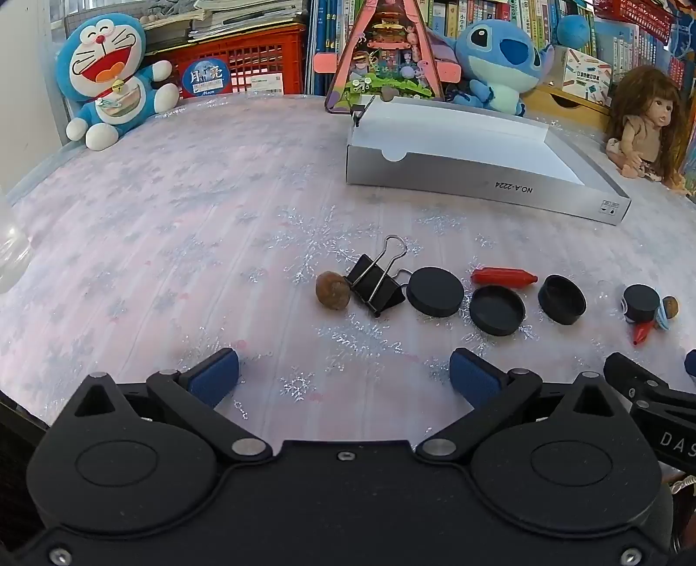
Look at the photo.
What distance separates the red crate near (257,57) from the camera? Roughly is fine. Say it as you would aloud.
Forty-seven centimetres.
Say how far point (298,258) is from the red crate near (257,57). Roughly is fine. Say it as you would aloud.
Forty-eight centimetres.
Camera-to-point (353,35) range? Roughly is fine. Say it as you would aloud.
Thirty-seven centimetres.
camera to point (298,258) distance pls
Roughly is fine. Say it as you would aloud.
Twenty centimetres.
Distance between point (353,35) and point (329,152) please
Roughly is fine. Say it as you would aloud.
Twenty-two centimetres.
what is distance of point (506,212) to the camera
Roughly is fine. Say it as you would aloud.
Twenty-five centimetres.
